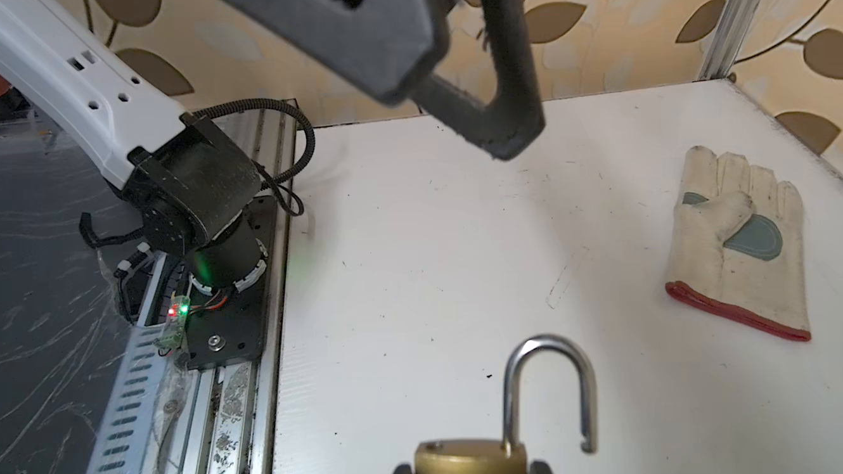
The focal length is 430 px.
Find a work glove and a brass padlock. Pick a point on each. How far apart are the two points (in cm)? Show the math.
Work glove: pixel (734, 272), depth ≈ 44.3 cm
Brass padlock: pixel (468, 473), depth ≈ 8.9 cm
Gap across the image ≈ 27.2 cm
Depth gap = 44.3 - 8.9 = 35.4 cm
Distance = √(gap across the image² + depth gap²) = √(27.2² + 35.4²) = 44.6 cm
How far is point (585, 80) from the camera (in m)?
0.752
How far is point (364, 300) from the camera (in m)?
0.425
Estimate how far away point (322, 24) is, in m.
0.074
